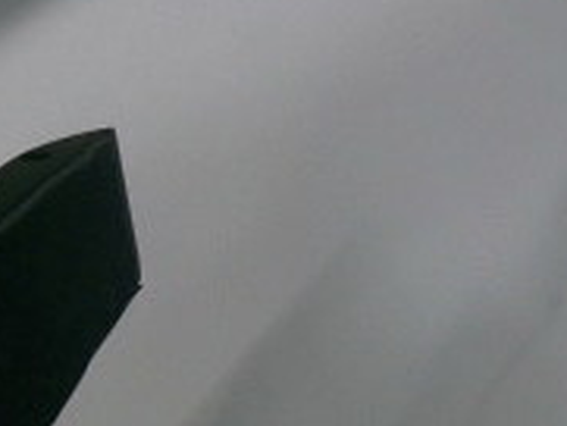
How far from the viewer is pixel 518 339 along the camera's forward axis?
0.124m

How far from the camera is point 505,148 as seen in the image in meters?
0.144

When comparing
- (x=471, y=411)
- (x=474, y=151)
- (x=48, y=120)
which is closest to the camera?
(x=471, y=411)

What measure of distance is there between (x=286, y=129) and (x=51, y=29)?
2.80 inches

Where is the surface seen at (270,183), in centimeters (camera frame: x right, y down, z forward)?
(-0.2, -0.7, 15.1)

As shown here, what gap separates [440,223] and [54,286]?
7.8cm

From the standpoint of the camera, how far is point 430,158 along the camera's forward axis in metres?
0.146

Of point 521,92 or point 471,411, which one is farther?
point 521,92

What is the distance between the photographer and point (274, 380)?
0.130m

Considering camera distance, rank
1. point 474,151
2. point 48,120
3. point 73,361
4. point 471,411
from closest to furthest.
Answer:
point 73,361 < point 471,411 < point 474,151 < point 48,120

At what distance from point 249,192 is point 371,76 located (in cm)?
4.1

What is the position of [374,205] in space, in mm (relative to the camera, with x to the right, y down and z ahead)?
(20, -2, 144)

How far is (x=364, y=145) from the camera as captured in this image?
5.95 inches

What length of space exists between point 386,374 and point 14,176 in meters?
0.072

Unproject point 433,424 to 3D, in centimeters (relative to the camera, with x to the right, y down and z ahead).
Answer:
(2.7, 3.8, 12.0)

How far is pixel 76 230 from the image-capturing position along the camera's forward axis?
9.3 cm

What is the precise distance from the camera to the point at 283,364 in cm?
13.1

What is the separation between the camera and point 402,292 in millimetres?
133

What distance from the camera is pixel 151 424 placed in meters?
0.130

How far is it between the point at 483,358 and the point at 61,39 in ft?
0.428

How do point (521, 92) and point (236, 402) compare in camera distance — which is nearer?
point (236, 402)

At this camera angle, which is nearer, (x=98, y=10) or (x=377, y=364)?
(x=377, y=364)
